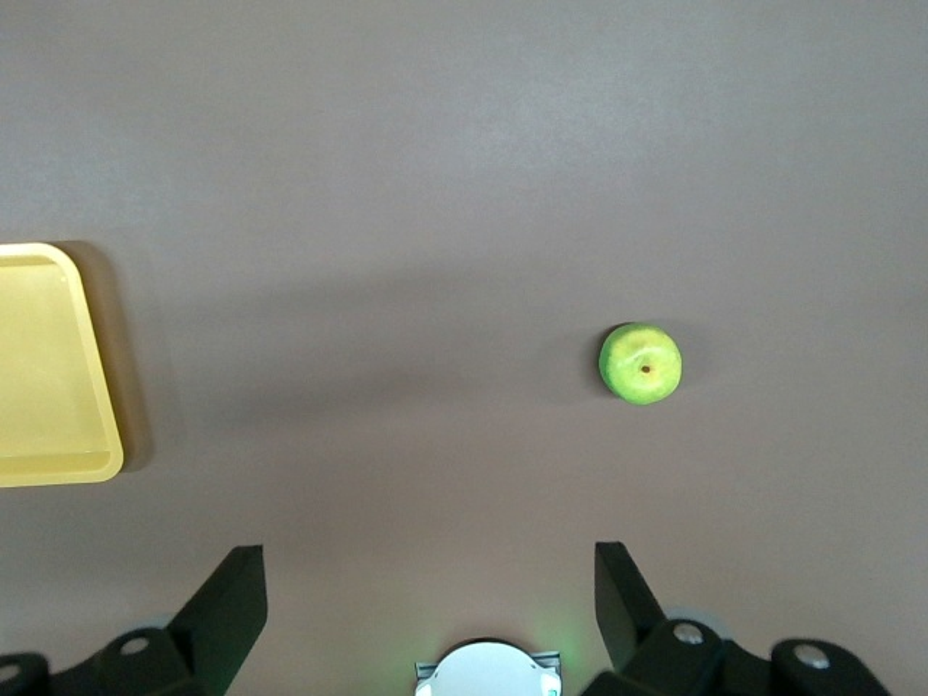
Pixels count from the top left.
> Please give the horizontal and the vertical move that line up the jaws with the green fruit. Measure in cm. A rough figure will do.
right by 18 / up by 1
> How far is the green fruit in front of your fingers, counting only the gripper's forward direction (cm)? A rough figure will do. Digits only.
38
